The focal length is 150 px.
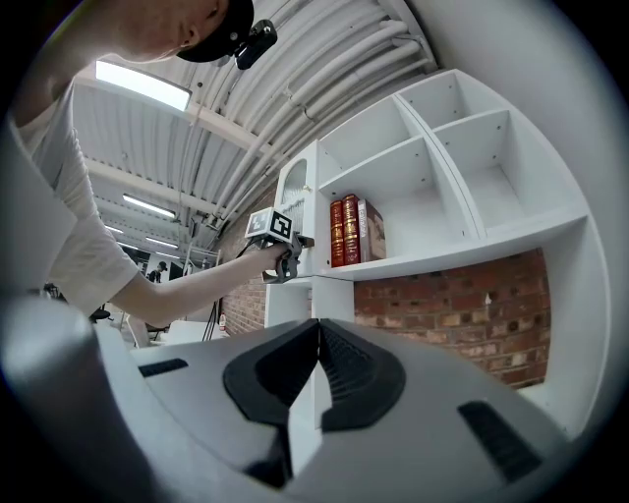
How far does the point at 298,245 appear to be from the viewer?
0.34 metres

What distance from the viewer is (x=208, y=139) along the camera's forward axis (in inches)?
55.25

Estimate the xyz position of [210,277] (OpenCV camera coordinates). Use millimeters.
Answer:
(-212, 57, 258)

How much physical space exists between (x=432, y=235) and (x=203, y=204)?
3696 millimetres

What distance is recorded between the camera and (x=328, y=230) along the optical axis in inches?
20.91

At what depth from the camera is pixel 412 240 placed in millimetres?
481

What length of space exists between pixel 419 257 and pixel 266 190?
201.4 cm

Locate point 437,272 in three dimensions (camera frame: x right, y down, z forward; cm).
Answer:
(43.3, 8.5, 44.4)

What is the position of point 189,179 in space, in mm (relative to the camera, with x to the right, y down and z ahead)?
(-2282, -1246, 2033)

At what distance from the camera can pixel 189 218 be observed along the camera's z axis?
307.8cm

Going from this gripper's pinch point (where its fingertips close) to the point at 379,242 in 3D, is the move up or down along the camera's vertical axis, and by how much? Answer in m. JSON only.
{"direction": "up", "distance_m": 0.077}

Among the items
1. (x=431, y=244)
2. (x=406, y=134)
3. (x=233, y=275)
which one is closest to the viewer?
(x=233, y=275)

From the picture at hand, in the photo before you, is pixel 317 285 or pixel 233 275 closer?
pixel 233 275

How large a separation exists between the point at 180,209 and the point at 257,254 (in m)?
3.94

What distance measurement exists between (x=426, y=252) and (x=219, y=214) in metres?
3.13

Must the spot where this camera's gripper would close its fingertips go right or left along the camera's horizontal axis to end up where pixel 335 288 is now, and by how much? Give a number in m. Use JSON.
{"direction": "right", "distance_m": 0.071}

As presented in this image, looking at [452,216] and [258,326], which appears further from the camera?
[258,326]

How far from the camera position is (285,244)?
32.9 centimetres

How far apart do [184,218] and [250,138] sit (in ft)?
9.85

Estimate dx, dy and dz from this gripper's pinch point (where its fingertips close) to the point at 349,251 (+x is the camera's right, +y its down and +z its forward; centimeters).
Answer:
(10.9, -4.6, 35.3)

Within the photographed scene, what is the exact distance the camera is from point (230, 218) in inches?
108.52

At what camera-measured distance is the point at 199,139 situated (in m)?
1.36

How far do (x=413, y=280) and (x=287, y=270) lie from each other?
1.535 feet

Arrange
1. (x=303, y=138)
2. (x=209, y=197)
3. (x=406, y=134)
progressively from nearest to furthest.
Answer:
(x=406, y=134)
(x=303, y=138)
(x=209, y=197)

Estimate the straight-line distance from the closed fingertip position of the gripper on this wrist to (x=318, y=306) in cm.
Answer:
33.0

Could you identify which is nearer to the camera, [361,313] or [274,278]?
[274,278]

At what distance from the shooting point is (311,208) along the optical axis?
0.51 metres
